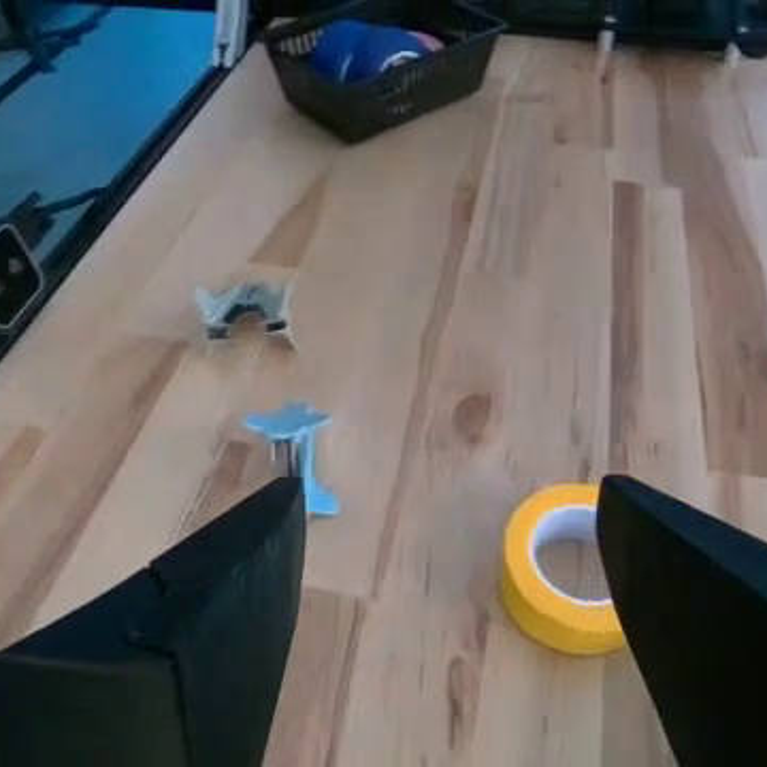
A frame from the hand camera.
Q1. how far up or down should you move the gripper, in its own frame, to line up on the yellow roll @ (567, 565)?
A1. Down by 12 centimeters.

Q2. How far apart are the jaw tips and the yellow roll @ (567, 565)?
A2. 20 centimeters.

